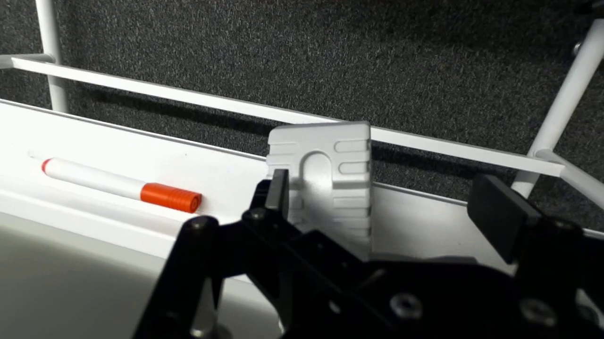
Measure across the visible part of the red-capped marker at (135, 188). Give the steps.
True size ≈ 13.8 cm
Endpoints: (41, 165), (200, 204)
Size in pixels = √((200 - 41)² + (204 - 165)²) = 164 px
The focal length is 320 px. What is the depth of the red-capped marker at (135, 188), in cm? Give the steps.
Distance from the camera = focal length × true size / size in pixels = 320 × 13.8 / 164 = 26.9 cm
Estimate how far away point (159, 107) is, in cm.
99.3
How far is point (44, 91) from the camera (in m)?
1.067
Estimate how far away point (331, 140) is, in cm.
16.6
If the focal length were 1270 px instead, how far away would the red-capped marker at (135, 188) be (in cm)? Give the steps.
Distance from the camera = focal length × true size / size in pixels = 1270 × 13.8 / 164 = 106.9 cm
